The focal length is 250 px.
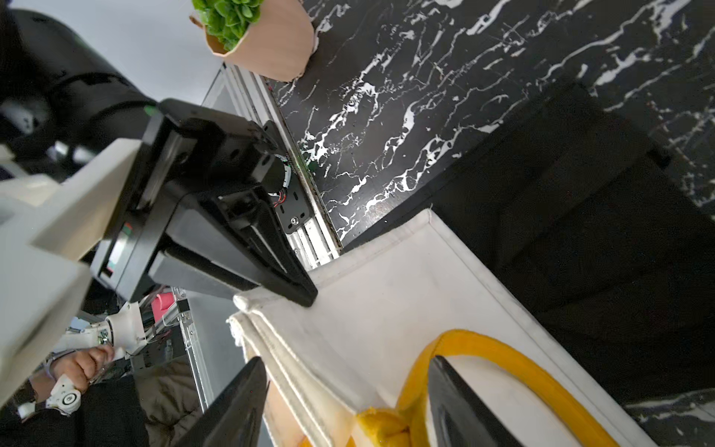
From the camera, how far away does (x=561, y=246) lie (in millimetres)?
242

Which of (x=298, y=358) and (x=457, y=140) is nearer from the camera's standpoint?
(x=298, y=358)

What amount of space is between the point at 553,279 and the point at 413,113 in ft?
0.774

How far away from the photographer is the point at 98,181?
8.2cm

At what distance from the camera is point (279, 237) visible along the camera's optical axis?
0.483 ft

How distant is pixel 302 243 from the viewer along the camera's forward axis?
0.438m

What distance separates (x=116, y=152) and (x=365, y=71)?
351 mm

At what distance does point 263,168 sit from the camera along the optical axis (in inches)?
5.84

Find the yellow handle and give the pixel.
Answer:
[483, 344]

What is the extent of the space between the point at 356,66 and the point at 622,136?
0.313 meters

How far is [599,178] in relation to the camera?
0.717 feet

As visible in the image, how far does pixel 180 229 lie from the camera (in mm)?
104

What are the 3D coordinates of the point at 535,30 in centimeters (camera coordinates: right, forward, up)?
(19.5, 25.7, 18.9)

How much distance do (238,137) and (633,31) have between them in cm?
34.2

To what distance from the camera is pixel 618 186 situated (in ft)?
0.715

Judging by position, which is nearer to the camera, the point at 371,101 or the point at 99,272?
the point at 99,272

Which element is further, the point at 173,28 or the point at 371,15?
the point at 173,28

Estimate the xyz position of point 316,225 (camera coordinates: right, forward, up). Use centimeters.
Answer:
(-5.1, 42.1, 0.2)
